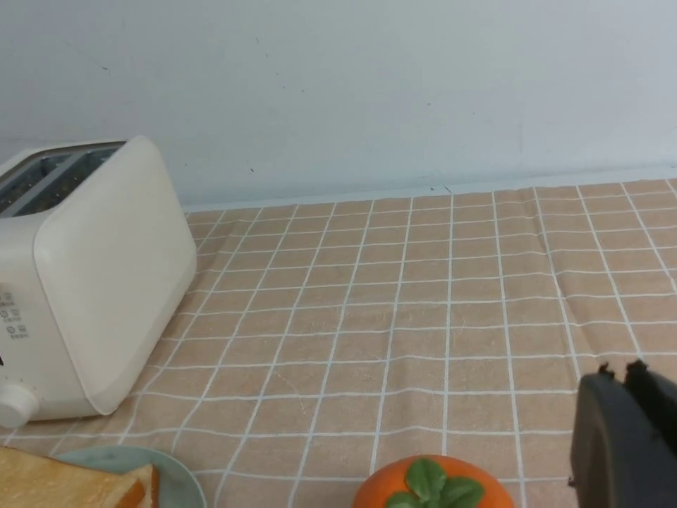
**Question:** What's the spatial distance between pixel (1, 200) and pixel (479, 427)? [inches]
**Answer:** approximately 15.8 inches

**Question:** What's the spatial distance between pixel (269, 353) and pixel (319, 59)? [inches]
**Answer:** approximately 14.6 inches

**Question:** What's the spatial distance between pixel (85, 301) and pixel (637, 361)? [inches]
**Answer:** approximately 15.5 inches

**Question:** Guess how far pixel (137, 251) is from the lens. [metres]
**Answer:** approximately 0.529 metres

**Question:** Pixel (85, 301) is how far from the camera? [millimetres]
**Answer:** approximately 453 millimetres

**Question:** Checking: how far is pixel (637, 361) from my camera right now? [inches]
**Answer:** approximately 17.9 inches

